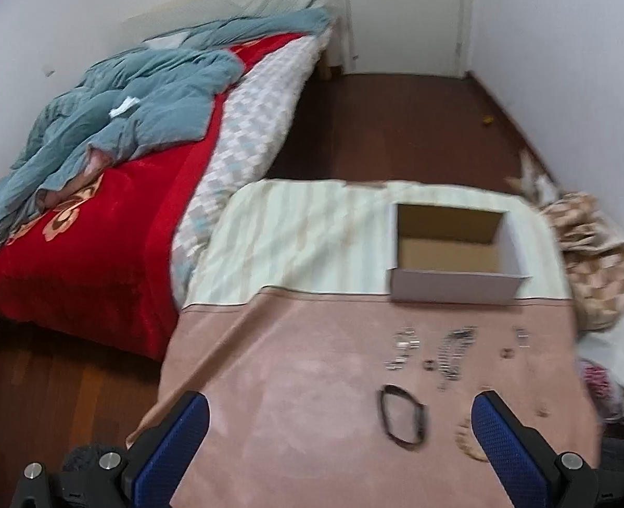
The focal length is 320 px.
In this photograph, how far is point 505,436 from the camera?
0.07 m

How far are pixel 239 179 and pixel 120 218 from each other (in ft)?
0.83

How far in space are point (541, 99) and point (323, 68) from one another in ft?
4.92

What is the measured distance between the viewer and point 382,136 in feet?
4.90

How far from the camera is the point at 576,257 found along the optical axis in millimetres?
683

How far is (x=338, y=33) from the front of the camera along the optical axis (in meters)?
1.90

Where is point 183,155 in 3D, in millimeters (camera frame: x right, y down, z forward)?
(-286, -227, 652)

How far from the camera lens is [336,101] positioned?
181.6cm

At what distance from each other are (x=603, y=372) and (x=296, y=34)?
6.115 feet

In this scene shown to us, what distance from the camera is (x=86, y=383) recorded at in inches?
33.25

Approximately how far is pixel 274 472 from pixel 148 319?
1.293ft

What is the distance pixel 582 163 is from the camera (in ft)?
2.79

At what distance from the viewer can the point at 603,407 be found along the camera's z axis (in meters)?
0.47

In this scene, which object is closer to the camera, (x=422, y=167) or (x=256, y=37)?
(x=422, y=167)

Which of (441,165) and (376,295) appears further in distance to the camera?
(441,165)

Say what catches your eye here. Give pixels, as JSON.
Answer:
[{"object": "black band", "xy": [402, 416]}]

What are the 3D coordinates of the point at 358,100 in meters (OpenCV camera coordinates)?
(0.266, -0.951, 1.794)

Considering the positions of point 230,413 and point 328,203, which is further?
point 328,203
